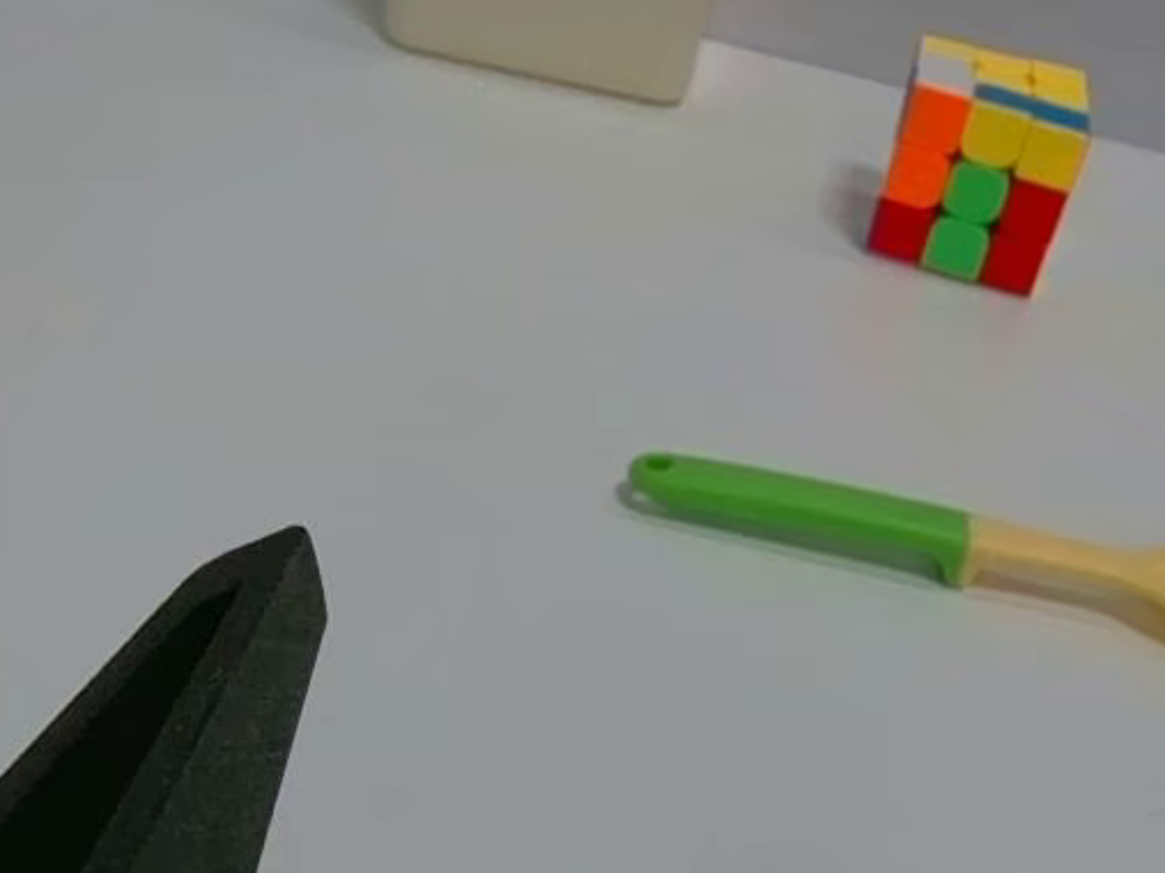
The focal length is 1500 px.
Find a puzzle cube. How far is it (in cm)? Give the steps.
Location: (991, 132)
Edge pixels: (954, 277), (1014, 55)
Apparent size = √((1014 - 954)² + (277 - 55)²) = 230 px
Actual size ≈ 7.1 cm
Distance from the camera = focal length × actual size / apparent size = 1500 × 7.1 / 230 = 46.3 cm
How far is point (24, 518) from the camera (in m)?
0.293
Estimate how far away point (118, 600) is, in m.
0.281
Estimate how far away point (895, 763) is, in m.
0.290
